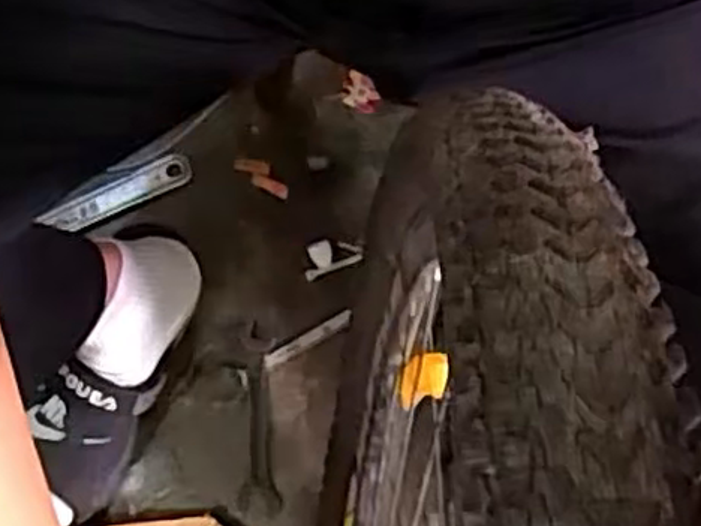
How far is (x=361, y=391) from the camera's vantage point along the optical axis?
2.262 feet

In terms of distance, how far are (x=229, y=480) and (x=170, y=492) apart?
51 mm

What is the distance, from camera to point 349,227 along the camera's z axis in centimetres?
87.6

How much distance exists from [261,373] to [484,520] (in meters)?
0.639

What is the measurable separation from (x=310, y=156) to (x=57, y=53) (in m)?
0.455

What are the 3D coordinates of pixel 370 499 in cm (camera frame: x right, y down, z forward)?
(1.4, 16.9, 70.9)

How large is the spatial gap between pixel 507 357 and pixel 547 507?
41 millimetres

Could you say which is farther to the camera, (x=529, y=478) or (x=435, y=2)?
(x=435, y=2)

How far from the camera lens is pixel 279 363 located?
0.837 meters

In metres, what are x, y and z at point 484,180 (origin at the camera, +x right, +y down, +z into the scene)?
(0.040, -0.025, 0.291)

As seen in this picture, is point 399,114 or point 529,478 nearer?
point 529,478

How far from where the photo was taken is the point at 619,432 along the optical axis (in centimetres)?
21.3

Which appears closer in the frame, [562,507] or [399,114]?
[562,507]

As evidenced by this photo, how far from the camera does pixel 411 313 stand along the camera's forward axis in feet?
1.895

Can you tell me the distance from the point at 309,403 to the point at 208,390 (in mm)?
89

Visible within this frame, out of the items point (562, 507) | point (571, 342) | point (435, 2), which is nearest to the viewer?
point (562, 507)

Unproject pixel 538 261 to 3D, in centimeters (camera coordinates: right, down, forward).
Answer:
(4.8, 0.0, 25.2)

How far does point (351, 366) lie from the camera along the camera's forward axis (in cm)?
71.5

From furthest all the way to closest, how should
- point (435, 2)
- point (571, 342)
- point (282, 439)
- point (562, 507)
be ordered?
point (282, 439) > point (435, 2) > point (571, 342) > point (562, 507)

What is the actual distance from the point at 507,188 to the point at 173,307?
524mm

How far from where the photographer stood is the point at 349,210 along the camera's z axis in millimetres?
879

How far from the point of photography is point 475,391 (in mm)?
231

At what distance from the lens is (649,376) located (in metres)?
0.227
